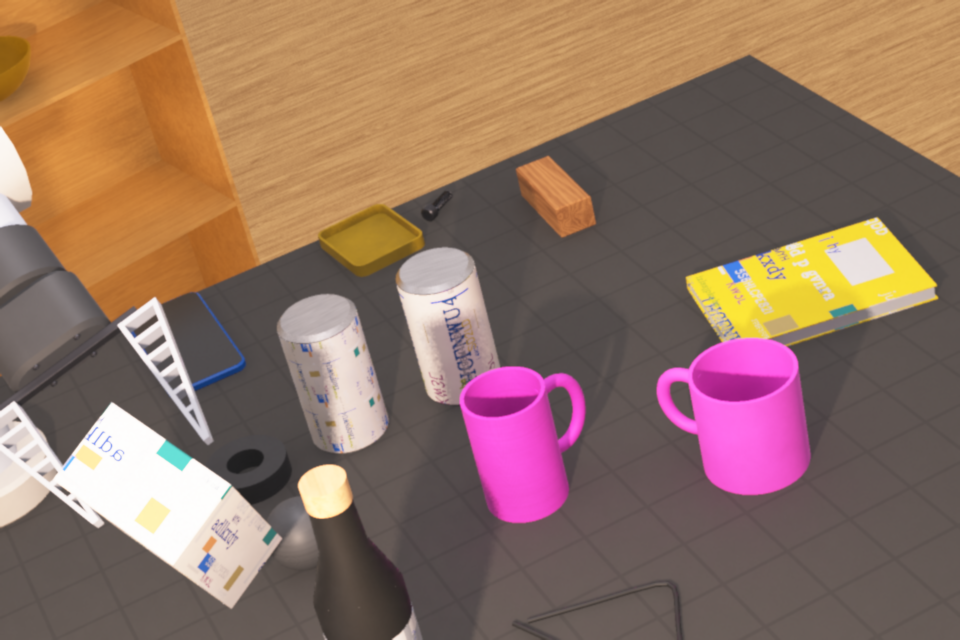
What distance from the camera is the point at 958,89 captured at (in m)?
3.561

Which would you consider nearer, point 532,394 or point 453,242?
point 532,394

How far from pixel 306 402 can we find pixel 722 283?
1.235 feet

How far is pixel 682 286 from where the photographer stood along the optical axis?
1.661m

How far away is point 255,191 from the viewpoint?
12.497ft

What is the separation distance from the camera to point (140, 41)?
8.253 feet

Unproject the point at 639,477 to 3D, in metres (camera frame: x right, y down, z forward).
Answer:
(0.124, 0.122, 1.457)

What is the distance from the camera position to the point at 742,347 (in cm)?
143.2

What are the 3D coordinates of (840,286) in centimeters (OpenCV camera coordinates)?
(30.4, -2.8, 158.7)

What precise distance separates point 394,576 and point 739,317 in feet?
1.644

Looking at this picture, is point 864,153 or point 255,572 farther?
point 864,153

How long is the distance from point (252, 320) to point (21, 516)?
301mm

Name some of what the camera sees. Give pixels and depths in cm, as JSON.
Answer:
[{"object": "block", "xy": [556, 196], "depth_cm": 176.9}]

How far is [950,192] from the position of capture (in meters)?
1.695

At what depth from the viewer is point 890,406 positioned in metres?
1.465

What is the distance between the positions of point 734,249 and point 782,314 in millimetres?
137

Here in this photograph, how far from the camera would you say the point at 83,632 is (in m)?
1.443

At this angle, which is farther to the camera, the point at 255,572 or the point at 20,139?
the point at 20,139
